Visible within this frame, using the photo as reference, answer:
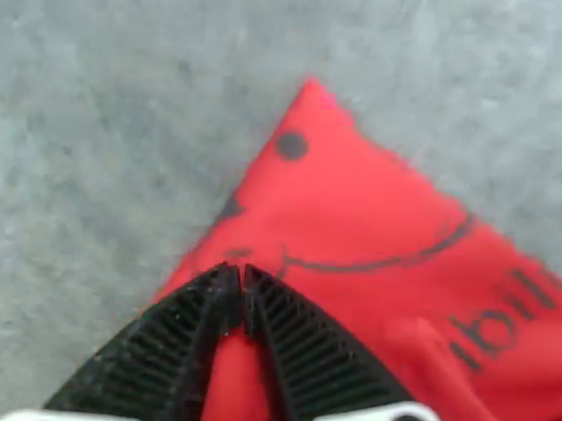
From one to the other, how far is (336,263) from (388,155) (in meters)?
0.040

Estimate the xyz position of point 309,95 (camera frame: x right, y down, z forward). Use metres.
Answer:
(0.009, -0.037, 0.149)

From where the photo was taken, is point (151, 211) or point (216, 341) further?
point (151, 211)

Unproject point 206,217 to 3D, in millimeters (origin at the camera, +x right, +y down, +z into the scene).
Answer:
(-24, 2, 146)

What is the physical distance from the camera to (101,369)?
8.9 cm

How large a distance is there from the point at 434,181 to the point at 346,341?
7.8cm

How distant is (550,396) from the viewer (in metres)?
0.143

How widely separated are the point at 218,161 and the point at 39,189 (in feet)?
0.179

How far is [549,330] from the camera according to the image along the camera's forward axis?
5.73 inches

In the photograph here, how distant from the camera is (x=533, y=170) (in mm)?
163

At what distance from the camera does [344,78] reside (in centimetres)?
15.1

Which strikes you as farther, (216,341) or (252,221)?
(252,221)

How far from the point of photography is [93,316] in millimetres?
143

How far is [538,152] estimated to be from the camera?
0.535 feet

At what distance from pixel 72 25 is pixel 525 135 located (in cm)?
15.1

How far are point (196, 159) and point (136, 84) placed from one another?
29mm

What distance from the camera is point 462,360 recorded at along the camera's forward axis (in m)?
0.143

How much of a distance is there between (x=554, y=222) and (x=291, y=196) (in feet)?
0.315

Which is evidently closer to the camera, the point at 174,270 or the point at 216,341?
the point at 216,341

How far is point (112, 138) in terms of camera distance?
0.141 metres

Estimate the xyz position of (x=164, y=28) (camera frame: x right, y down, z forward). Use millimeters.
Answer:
(-36, -56, 141)
